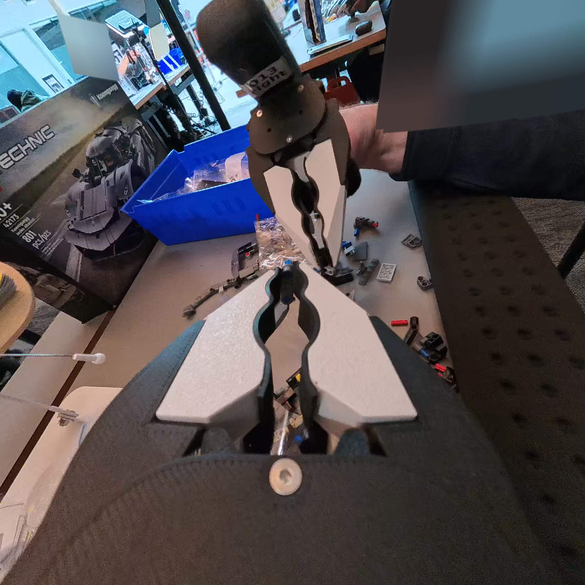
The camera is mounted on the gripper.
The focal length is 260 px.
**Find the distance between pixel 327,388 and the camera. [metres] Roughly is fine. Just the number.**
0.07

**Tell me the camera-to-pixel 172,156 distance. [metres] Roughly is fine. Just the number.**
0.57

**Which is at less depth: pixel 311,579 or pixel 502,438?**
pixel 311,579

